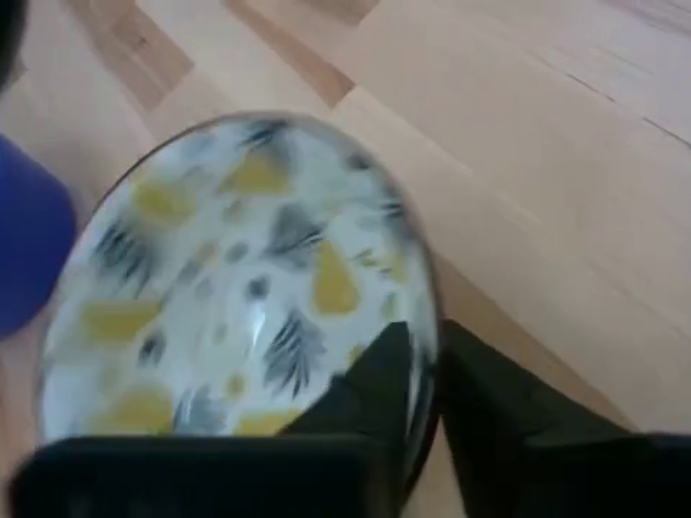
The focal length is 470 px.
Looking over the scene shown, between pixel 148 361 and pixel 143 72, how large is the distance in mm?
205

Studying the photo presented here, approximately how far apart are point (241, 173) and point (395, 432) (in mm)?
102

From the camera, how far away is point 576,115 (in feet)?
0.529

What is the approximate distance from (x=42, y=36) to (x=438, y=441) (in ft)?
1.301

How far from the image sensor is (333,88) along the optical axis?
208mm

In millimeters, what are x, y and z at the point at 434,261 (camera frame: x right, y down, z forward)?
(31, 1, 163)

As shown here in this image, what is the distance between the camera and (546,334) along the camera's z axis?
0.451ft

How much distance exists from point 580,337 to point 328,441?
121mm

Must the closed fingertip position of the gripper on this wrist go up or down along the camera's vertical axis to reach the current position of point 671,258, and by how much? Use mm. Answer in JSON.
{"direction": "up", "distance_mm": 20}

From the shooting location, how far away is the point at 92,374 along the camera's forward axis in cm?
14.0

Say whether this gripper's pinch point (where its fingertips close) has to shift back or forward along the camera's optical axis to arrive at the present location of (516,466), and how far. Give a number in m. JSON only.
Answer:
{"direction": "back", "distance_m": 0.049}

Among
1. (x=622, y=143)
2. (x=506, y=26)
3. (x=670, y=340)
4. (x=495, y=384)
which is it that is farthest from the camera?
(x=506, y=26)

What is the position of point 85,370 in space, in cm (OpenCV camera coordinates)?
(-7.5, 3.2, 14.0)

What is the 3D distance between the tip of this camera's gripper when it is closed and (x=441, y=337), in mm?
12

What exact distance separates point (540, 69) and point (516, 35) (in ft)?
0.071

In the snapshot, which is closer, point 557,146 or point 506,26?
point 557,146

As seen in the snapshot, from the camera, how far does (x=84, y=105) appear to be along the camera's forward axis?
29.8 centimetres

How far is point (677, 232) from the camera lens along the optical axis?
0.131 m

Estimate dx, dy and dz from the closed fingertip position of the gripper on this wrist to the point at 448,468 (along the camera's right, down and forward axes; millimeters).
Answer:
(12, 42, 27)

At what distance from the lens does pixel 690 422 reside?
0.369 ft

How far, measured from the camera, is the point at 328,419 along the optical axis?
62mm

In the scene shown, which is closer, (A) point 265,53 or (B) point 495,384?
(B) point 495,384

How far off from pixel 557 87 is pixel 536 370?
0.106 meters

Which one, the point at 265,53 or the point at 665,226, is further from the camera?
the point at 265,53

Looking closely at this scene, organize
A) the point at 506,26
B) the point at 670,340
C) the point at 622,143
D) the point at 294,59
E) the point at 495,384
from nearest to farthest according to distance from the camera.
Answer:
the point at 495,384 < the point at 670,340 < the point at 622,143 < the point at 506,26 < the point at 294,59

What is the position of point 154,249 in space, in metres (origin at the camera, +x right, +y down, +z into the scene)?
(-0.058, -0.003, 0.149)

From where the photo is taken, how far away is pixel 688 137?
5.49 inches
